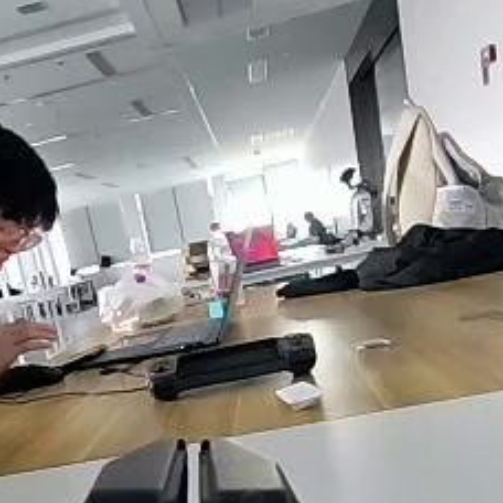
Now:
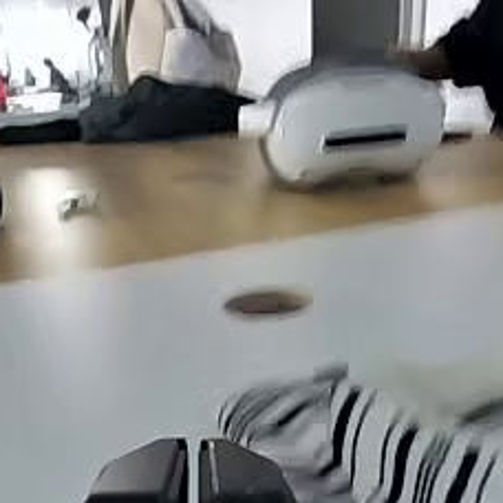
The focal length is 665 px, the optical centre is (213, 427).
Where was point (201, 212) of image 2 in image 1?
[497, 351]
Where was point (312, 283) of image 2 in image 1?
out of view
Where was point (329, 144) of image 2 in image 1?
out of view
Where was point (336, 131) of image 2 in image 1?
out of view
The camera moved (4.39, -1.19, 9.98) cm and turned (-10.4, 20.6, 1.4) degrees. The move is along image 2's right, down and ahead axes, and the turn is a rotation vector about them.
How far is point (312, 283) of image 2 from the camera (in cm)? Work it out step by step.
Same point in image 1: out of view, so can't triangulate
Depth: about 40.7 cm
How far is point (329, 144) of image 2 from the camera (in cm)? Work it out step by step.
Same point in image 1: out of view, so can't triangulate
Depth: about 63.1 cm
